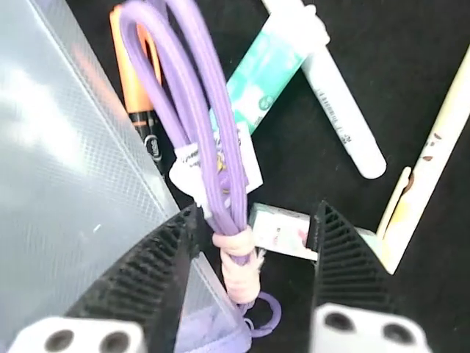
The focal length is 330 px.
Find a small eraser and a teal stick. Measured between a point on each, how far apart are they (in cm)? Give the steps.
Small eraser: at (283, 232), depth ≈ 14.7 cm
Teal stick: at (269, 70), depth ≈ 13.3 cm
Gap across the image ≈ 6.7 cm
Depth gap = 14.7 - 13.3 = 1.4 cm
Distance = √(gap across the image² + depth gap²) = √(6.7² + 1.4²) = 6.8 cm
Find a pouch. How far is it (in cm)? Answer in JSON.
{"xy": [58, 191], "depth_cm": 14.4}
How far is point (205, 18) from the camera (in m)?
0.14
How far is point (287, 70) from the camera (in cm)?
13.3
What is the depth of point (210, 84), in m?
0.10
